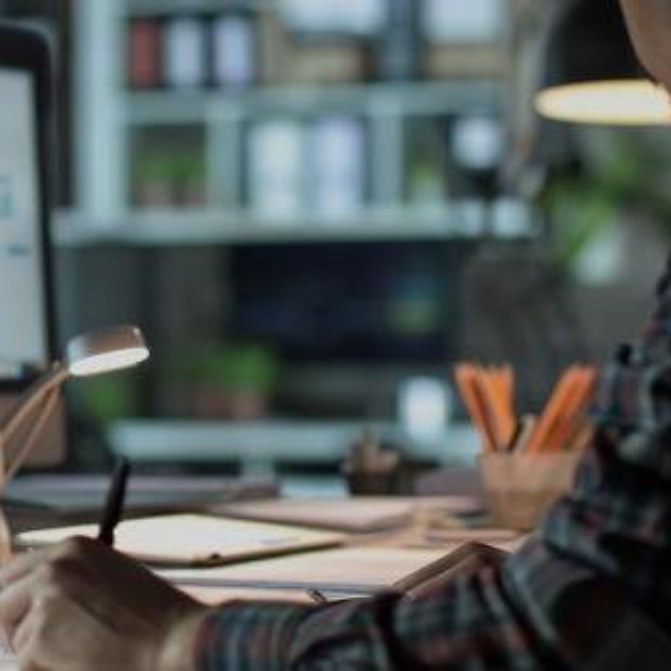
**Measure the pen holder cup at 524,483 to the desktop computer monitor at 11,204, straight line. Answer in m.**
Around 0.62 meters

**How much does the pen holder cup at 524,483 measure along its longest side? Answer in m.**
Around 0.10 meters

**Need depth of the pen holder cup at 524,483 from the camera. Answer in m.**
Around 3.02 meters

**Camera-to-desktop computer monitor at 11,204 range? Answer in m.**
Around 3.25 meters

